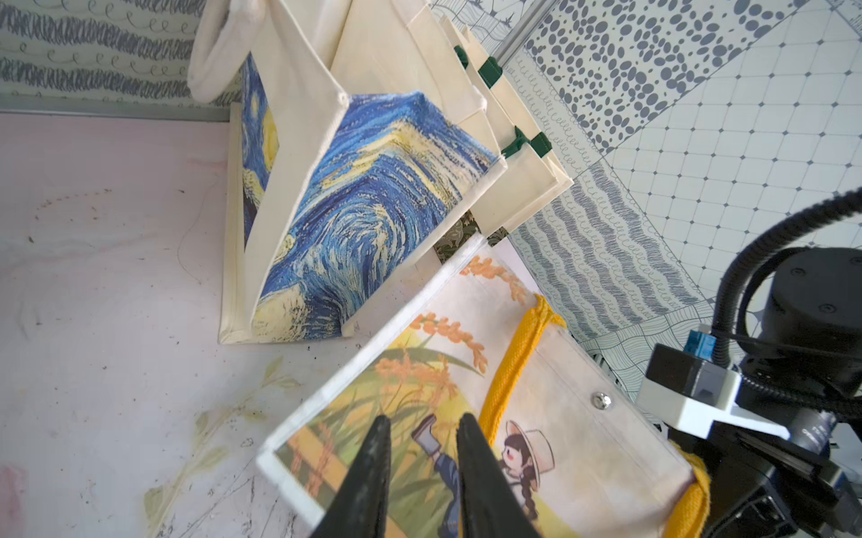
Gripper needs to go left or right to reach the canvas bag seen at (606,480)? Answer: Right
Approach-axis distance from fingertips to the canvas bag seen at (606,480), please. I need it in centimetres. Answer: 6.7 cm
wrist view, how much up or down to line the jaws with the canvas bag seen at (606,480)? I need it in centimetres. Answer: Down by 14.6 cm
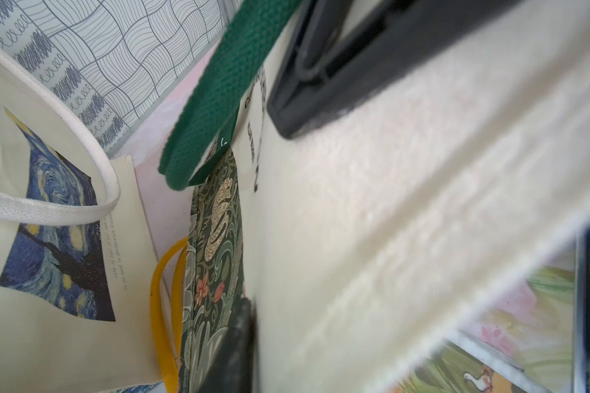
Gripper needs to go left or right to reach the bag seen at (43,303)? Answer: Left
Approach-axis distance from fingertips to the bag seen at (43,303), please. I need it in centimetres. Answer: 5.9 cm
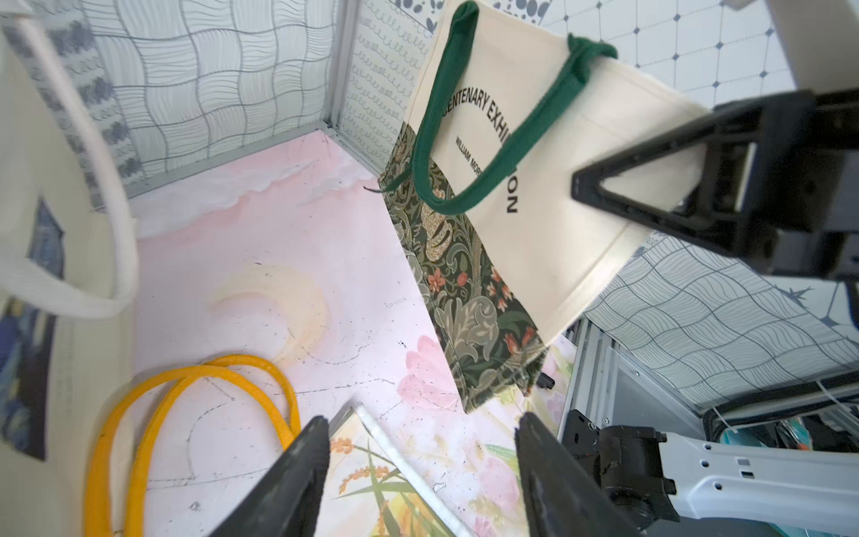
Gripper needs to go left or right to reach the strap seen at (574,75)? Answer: Right
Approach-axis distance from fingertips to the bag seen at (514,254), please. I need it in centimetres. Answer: 13.1 cm
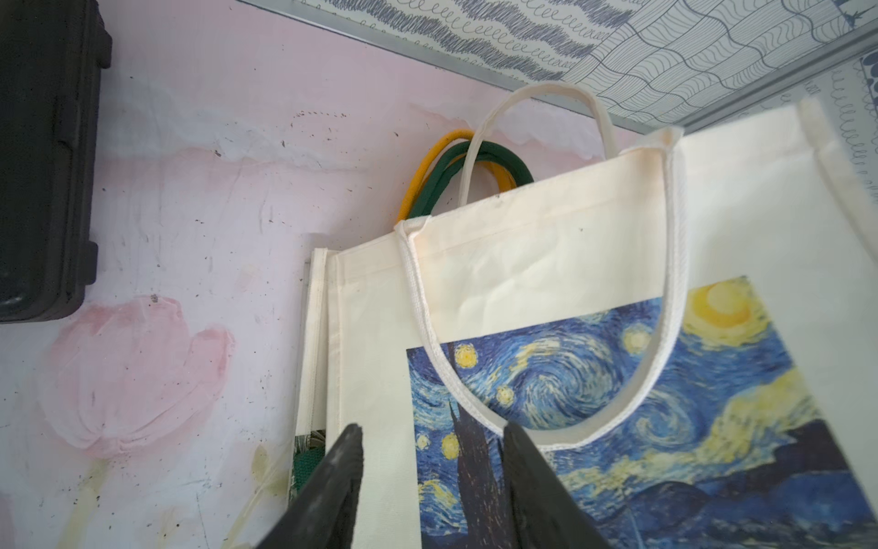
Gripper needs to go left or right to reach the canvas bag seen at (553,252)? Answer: Right
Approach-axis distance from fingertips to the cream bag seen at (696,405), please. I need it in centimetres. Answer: 6.1 cm
